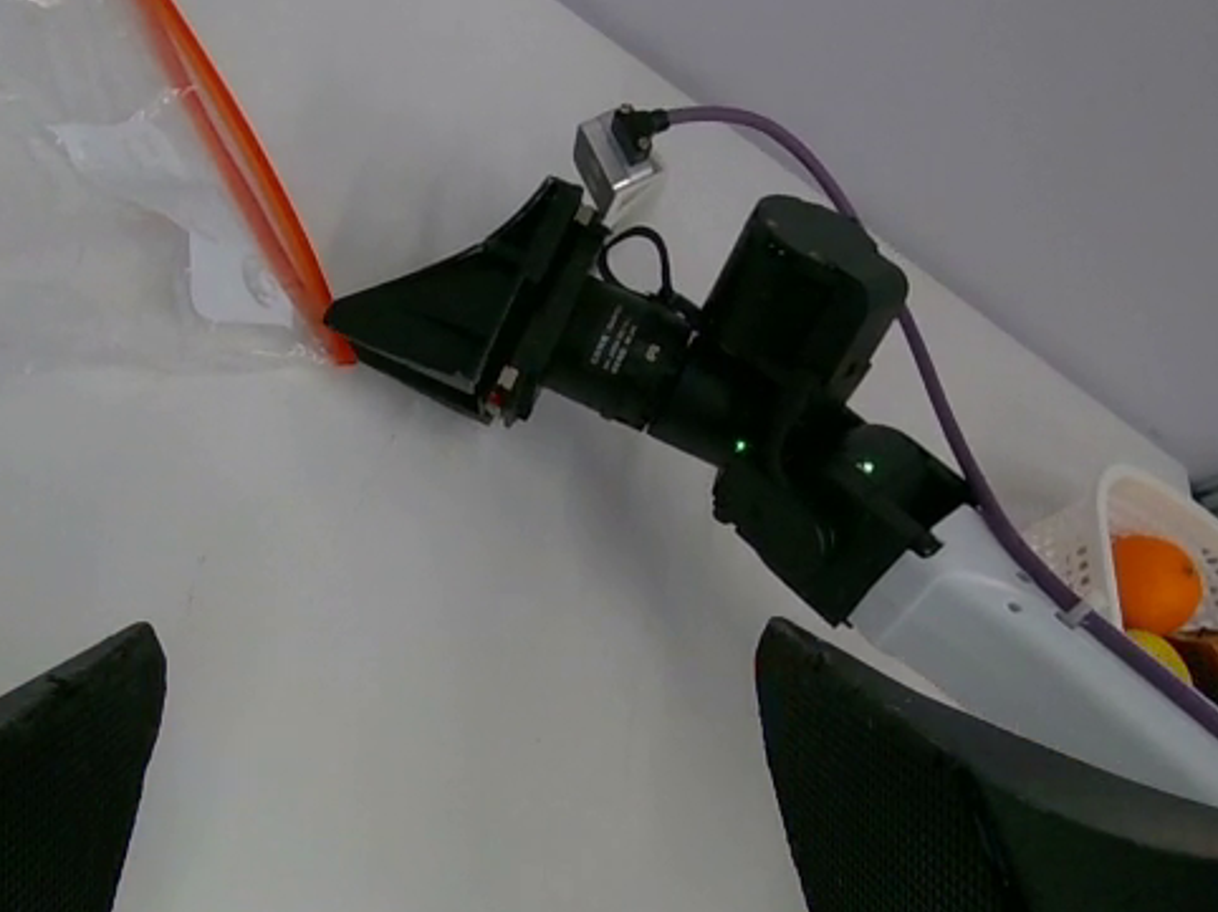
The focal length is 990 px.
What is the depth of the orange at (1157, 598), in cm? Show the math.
True size ≈ 6.9 cm
Endpoints: (1157, 539), (1157, 632)
Apparent size = 632 - 539 = 93 px
Depth = focal length · true size / apparent size = 990 · 6.9 / 93 = 73.5 cm
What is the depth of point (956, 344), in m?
0.81
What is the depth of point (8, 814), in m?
0.10
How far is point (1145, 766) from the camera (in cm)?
35.0
